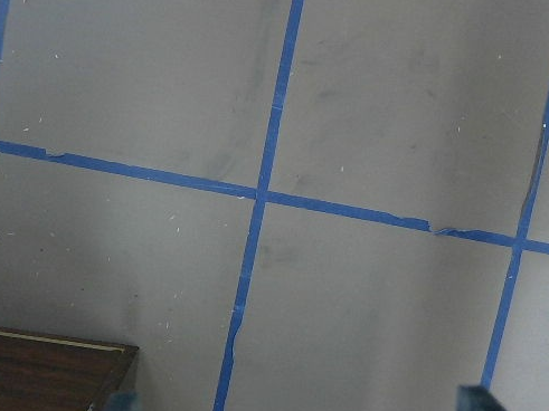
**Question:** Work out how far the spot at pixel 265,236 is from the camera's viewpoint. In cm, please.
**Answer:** approximately 45.0 centimetres

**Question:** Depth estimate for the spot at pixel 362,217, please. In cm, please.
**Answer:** approximately 45.4 centimetres

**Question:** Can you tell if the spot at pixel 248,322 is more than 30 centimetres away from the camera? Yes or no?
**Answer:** yes

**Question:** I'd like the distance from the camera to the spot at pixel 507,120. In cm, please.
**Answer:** approximately 45.6 centimetres

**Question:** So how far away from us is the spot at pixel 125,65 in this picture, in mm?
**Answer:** approximately 430 millimetres

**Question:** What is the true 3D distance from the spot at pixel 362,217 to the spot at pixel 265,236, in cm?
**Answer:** approximately 8.6 centimetres

